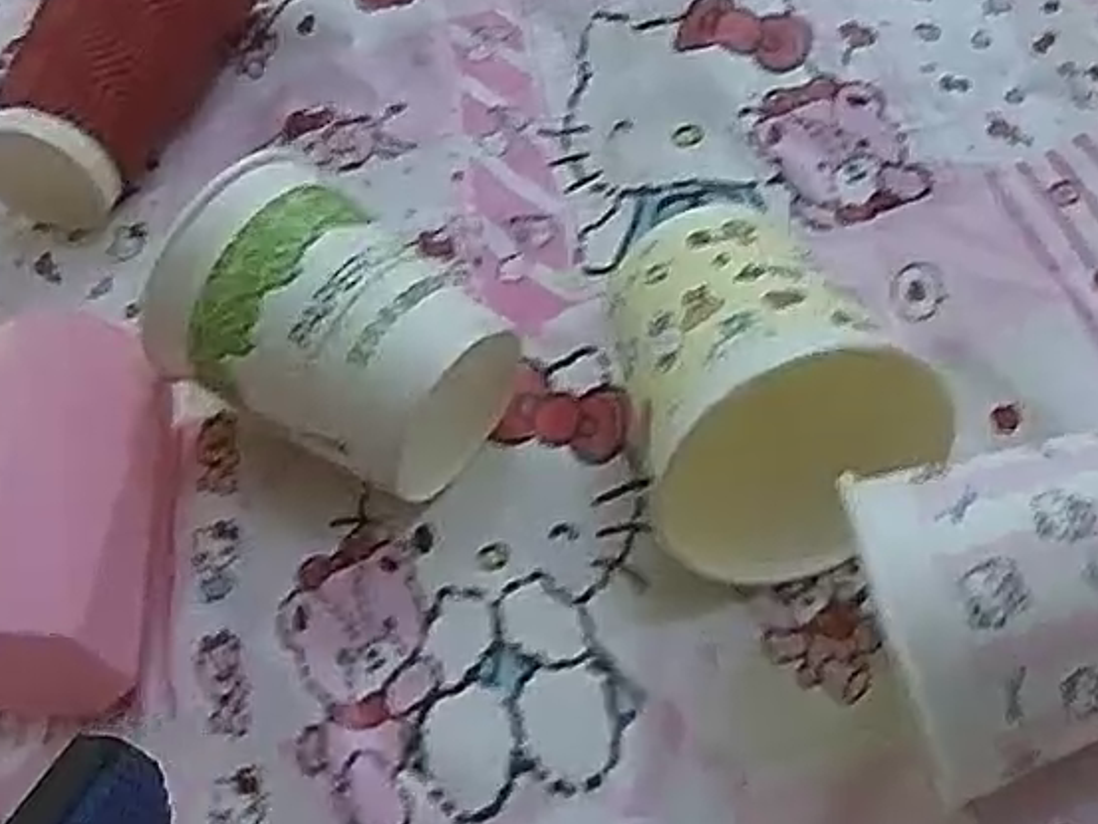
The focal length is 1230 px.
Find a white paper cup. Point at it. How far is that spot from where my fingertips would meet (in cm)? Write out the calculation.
Where the fingertips would meet: pixel (676, 734), depth ≈ 12.9 cm
White paper cup: pixel (280, 290), depth ≈ 29.0 cm
Forward = object depth - fingertip depth = 29.0 - 12.9 = 16.1 cm
Right of the fingertips ≈ -9.6 cm
Down from the fingertips ≈ -6.3 cm
Straight-line distance = √(forward² + right² + down²) = √(16.1² + (-9.6)² + (-6.3)²) = 19.8 cm
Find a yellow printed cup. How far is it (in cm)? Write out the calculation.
Location: (767, 390)
Edges: (651, 491), (845, 294)
Size in pixels = √((845 - 651)² + (491 - 294)²) = 276 px
Physical size ≈ 5.9 cm
Depth = focal length × physical size / size in pixels = 1230 × 5.9 / 276 = 26.3 cm
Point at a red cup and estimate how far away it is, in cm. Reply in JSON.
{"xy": [147, 4], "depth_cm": 41.8}
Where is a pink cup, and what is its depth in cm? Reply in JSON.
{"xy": [60, 469], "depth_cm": 28.2}
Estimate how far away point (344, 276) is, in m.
0.292
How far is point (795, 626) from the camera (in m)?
0.283
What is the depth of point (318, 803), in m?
0.267
